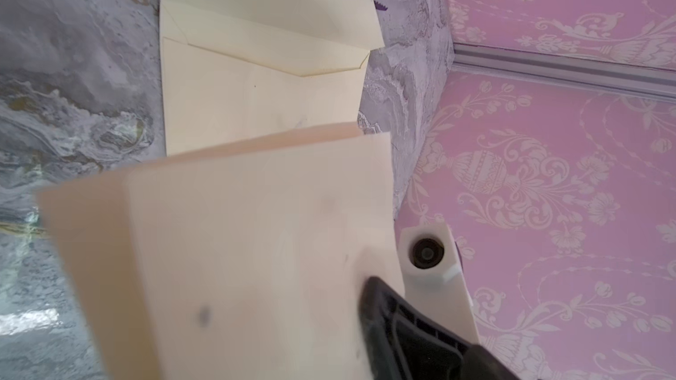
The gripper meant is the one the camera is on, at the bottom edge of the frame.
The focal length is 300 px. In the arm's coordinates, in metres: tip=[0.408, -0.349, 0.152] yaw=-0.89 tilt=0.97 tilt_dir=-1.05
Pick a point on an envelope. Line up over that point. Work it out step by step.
Envelope: pixel (261, 86)
Spot straight below the gripper: (324, 360)
Gap right in the picture ≈ 0.108 m (as if seen from straight overhead; perspective puts the point's pixel left of the landing spot)
Gap up in the picture ≈ 0.033 m
Picture right, in the arm's axes = (cos(yaw), sin(yaw)) = (cos(-0.89), sin(-0.89)) = (0.629, -0.777)
Picture up, in the arm's axes = (-sin(yaw), cos(yaw)) = (0.777, 0.629)
Move = gap right * picture right + gap up * picture up = 0.108 * (0.629, -0.777) + 0.033 * (0.777, 0.629) = (0.094, -0.063) m
Target = tip + move = (0.408, -0.349) + (0.094, -0.063) = (0.502, -0.412) m
Distance to move = sqrt(0.094^2 + (-0.063)^2) = 0.113 m
Lined up before the move (within 0.02 m)? 0.113 >= 0.02, so no
